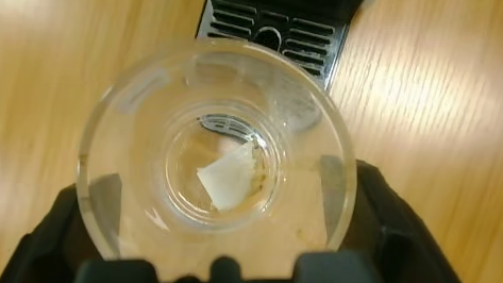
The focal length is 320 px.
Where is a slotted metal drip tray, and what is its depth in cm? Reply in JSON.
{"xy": [312, 44], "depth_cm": 18.1}
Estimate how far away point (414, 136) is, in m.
0.199
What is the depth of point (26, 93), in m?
0.229
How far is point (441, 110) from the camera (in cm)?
19.6
